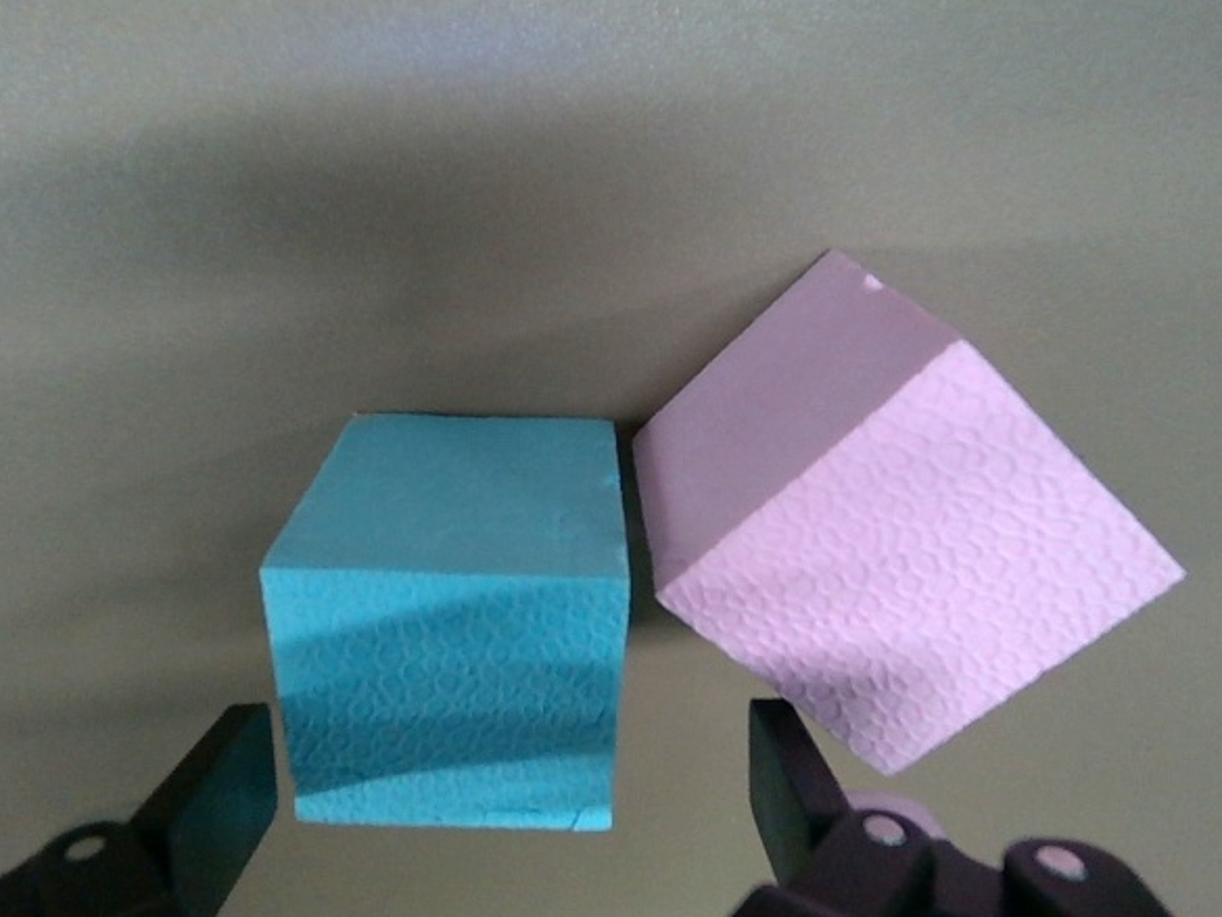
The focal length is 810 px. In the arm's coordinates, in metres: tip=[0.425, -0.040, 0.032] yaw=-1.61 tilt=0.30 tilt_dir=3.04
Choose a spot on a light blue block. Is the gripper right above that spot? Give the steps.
Light blue block: pixel (443, 577)
Spot straight below the gripper: (513, 713)
Error right in the picture ≈ -0.008 m
Error up in the picture ≈ 0.047 m
Picture right, in the arm's axes = (cos(yaw), sin(yaw)) = (cos(-1.61), sin(-1.61)) = (-0.039, -0.999)
Picture up, in the arm's axes = (-sin(yaw), cos(yaw)) = (0.999, -0.039)
Move = error right × picture right + error up × picture up = -0.008 × (-0.039, -0.999) + 0.047 × (0.999, -0.039) = (0.047, 0.006) m
Target = tip + move = (0.425, -0.040) + (0.047, 0.006) = (0.472, -0.034) m
Distance to move = √(0.047² + 0.006²) = 0.047 m
Lined up (within 0.02 m)? 0.047 ≥ 0.02, so no
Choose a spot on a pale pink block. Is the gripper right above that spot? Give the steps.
Pale pink block: pixel (870, 521)
Spot straight below the gripper: (513, 713)
Error right in the picture ≈ 0.056 m
Error up in the picture ≈ 0.058 m
Picture right, in the arm's axes = (cos(yaw), sin(yaw)) = (cos(-1.61), sin(-1.61)) = (-0.039, -0.999)
Picture up, in the arm's axes = (-sin(yaw), cos(yaw)) = (0.999, -0.039)
Move = error right × picture right + error up × picture up = 0.056 × (-0.039, -0.999) + 0.058 × (0.999, -0.039) = (0.056, -0.058) m
Target = tip + move = (0.425, -0.040) + (0.056, -0.058) = (0.481, -0.098) m
Distance to move = √(0.056² + (-0.058)²) = 0.081 m
Lined up (within 0.02 m)? 0.081 ≥ 0.02, so no
